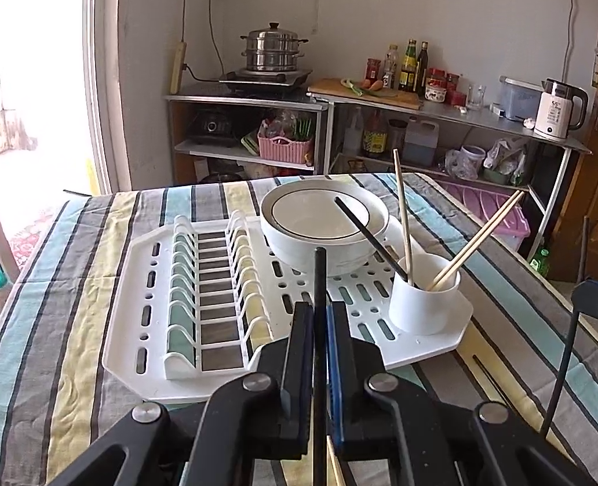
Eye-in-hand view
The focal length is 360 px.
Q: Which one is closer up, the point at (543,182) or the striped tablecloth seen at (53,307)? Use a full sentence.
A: Of the two, the point at (543,182) and the striped tablecloth seen at (53,307), the one nearest the camera is the striped tablecloth seen at (53,307).
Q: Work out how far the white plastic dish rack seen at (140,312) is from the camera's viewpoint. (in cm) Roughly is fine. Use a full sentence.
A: From where the picture was taken, the white plastic dish rack seen at (140,312) is about 36 centimeters away.
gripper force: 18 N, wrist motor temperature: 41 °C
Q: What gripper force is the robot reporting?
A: 18 N
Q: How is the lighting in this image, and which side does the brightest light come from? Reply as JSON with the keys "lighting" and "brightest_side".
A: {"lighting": "daylight, overexposed at the doorway or window", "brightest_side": "left"}
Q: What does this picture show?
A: A black gripper holds a thin dark stick in front of a white dish rack with bowls and a cup of chopsticks, on a striped tablecloth in a kitchen.
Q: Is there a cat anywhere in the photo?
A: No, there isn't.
